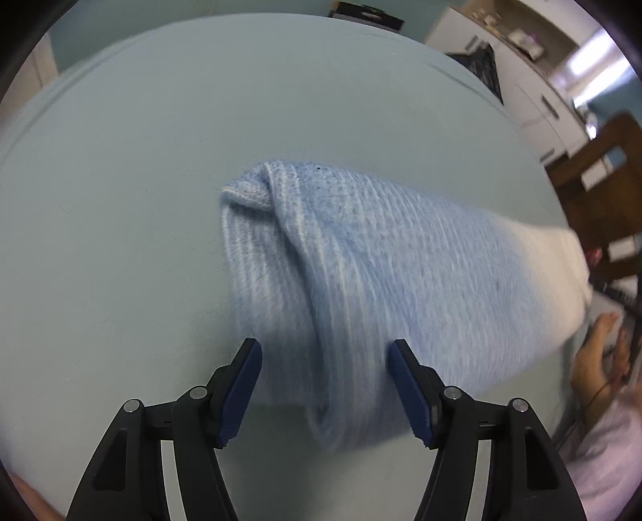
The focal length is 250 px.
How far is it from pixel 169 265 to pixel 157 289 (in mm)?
21

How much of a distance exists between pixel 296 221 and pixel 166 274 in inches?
4.28

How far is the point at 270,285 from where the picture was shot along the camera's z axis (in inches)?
6.03

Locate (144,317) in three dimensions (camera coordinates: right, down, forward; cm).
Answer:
(-13.4, 3.1, 14.8)

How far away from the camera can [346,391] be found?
12.6 centimetres

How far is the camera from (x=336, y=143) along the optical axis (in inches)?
9.08

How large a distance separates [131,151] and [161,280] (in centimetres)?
15.1

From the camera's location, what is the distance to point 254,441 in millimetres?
148

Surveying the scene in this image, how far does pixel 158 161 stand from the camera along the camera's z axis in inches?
6.97

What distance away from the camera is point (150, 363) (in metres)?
0.145

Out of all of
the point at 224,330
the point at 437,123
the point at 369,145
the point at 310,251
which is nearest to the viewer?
the point at 310,251

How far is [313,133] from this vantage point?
0.744 feet

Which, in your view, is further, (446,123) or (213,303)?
(446,123)

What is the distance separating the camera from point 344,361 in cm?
12.7

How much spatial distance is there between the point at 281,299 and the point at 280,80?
0.940 ft

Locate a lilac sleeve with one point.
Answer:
[602, 453]

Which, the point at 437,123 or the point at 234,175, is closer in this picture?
the point at 234,175

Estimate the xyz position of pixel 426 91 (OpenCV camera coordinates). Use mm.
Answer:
(196, -353, 348)
